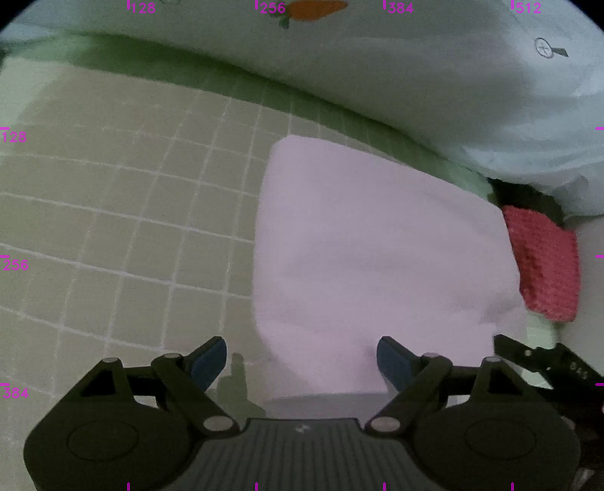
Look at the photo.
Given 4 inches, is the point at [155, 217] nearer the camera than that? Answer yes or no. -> No.
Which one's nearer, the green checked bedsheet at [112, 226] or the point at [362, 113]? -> The green checked bedsheet at [112, 226].
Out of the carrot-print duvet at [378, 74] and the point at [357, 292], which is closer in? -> The point at [357, 292].
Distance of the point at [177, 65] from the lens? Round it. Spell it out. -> Twelve inches.
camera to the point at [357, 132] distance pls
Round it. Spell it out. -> Fifteen inches.
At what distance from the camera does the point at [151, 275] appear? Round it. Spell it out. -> Seven inches.
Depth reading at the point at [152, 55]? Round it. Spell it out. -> Twelve inches.
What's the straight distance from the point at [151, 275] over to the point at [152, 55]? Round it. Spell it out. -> Fourteen inches.
